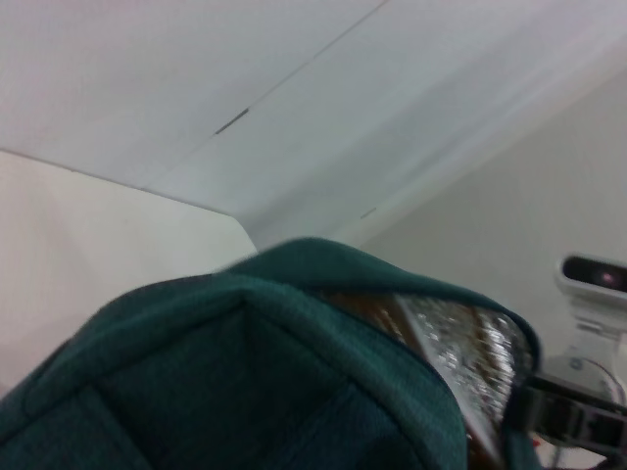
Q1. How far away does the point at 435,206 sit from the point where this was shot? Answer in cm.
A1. around 163.2 centimetres

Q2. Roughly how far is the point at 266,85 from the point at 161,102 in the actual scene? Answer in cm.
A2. around 11.8 centimetres

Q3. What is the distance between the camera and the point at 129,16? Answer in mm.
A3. around 406 millimetres

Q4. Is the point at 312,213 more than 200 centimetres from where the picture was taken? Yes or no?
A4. no

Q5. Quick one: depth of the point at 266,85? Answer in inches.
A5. around 23.2 inches

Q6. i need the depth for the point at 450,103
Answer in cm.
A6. around 96.9 centimetres

